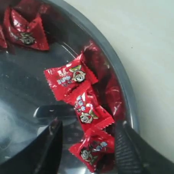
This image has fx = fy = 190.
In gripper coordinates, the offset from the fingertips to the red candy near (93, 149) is 3 mm right, 29 mm down and 20 mm forward.
